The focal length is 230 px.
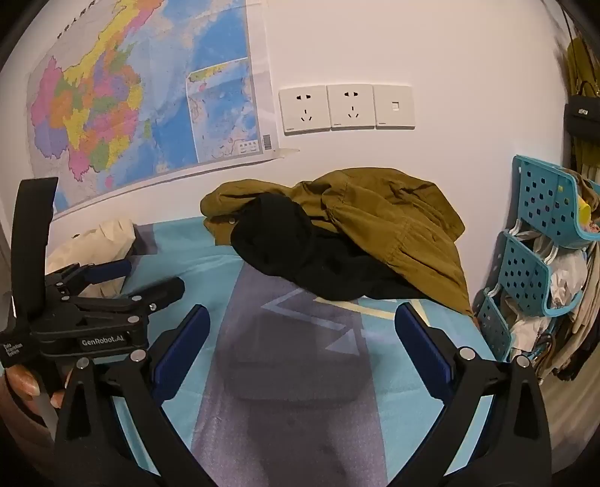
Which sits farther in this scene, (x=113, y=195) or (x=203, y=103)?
(x=113, y=195)

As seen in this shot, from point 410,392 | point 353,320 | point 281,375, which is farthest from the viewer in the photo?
point 353,320

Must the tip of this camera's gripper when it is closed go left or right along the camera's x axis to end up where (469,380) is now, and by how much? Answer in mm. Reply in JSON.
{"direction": "right", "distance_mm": 53}

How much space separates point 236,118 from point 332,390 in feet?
1.367

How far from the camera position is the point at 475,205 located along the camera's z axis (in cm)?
42.6

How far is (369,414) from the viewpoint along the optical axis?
158 millimetres

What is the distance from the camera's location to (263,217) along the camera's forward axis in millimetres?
326

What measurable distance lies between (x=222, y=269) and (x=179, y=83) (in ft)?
1.185

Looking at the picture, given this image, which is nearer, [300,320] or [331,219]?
[300,320]

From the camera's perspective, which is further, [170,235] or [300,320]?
[170,235]

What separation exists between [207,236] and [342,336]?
34.6 centimetres

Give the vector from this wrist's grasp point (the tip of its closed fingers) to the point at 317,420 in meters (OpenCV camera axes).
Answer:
(0.011, 0.121, 0.030)

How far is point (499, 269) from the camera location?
1.759 feet

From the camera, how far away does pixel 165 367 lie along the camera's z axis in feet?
0.209

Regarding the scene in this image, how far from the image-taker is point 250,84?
0.312m

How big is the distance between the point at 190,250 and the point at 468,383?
18.70 inches

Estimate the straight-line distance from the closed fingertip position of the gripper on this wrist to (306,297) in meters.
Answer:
0.165

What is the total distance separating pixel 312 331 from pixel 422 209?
308 mm

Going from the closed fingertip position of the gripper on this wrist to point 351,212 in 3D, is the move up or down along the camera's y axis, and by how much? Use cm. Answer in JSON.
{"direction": "up", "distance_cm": 7.9}

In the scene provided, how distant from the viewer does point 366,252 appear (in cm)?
30.5

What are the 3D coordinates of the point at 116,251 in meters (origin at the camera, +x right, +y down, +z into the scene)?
(-0.382, 0.018, 0.358)

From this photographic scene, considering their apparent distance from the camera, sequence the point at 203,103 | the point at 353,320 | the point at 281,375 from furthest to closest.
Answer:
the point at 203,103
the point at 353,320
the point at 281,375

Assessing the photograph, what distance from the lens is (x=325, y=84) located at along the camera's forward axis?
12.32 inches

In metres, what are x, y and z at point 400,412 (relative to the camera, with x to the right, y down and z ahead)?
(0.087, 0.153, 0.152)

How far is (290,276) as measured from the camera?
316 millimetres

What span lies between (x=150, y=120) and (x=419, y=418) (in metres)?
0.611

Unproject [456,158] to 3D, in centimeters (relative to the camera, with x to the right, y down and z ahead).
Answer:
(31.0, -17.2, 37.1)
